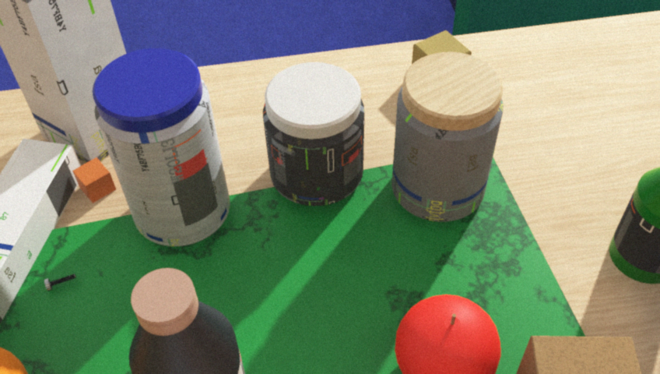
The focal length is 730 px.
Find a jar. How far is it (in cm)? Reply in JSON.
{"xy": [446, 135], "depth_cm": 52.1}
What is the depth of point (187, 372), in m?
0.367
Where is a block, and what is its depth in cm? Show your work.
Pixel: (94, 180)
Endpoints: (85, 164), (104, 196)
Size in pixels = √((104 − 85)² + (196 − 164)²) = 37 px
True size ≈ 3.1 cm
Distance from the camera = focal length × true size ÷ size in pixels = 730 × 3.1 ÷ 37 = 61.2 cm
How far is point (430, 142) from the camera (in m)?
0.528
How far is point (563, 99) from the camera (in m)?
0.695
